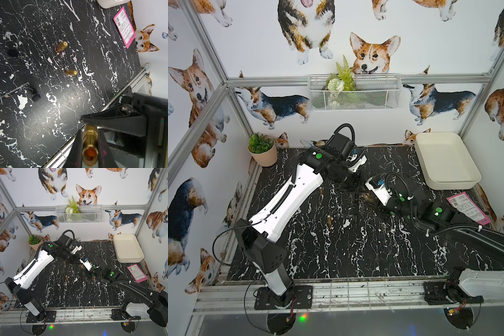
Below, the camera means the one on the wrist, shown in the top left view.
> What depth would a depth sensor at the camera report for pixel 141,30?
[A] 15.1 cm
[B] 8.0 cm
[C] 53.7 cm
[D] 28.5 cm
[C] 53.7 cm
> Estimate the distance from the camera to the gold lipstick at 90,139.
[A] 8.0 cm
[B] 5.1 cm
[A] 8.0 cm
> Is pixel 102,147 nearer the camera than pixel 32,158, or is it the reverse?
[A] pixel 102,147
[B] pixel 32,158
[A] pixel 102,147
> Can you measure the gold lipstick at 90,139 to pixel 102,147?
1.3 cm
